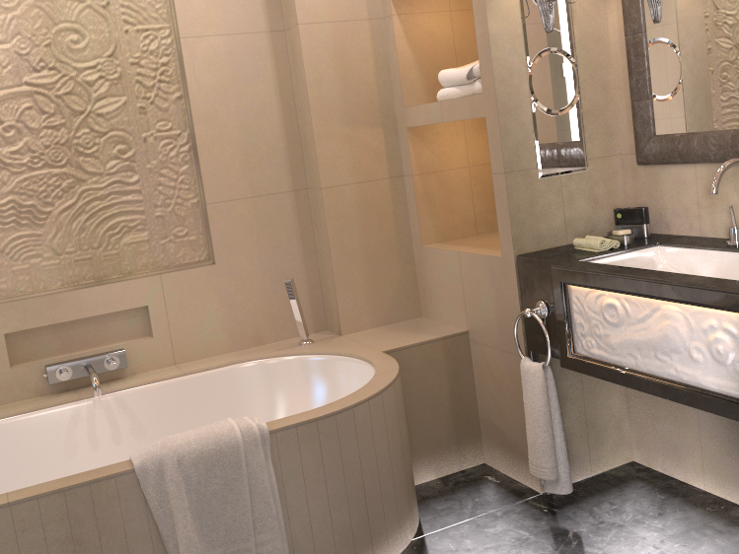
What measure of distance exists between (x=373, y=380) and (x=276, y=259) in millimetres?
917

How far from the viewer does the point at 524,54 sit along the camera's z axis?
2895 mm

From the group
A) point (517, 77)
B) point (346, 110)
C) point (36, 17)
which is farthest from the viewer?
point (346, 110)

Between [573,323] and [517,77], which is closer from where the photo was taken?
[573,323]

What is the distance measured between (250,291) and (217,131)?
0.65 meters

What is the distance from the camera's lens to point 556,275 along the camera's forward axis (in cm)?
267

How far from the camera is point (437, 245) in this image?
11.6 ft

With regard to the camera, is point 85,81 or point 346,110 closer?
point 85,81

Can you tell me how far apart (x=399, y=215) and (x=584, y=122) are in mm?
905

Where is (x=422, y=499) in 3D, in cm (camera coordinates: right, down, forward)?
(19, 80, 318)

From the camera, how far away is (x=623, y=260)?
277 centimetres

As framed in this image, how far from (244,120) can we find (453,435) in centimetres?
147

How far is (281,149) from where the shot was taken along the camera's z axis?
353cm

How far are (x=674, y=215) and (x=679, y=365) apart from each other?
796mm

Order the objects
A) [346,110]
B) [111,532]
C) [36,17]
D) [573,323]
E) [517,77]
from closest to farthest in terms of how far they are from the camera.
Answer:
[111,532] < [573,323] < [517,77] < [36,17] < [346,110]

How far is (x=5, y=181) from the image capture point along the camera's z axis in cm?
315

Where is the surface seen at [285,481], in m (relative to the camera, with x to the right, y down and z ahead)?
(-0.24, 0.58, 2.53)

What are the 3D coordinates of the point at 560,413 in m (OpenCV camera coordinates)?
(0.62, 0.44, 2.84)

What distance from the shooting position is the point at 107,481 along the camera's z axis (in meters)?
2.32

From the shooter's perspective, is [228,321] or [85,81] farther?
[228,321]

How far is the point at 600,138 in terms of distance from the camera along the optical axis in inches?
120

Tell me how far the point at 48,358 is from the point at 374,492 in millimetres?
1379

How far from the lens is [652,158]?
2903 mm
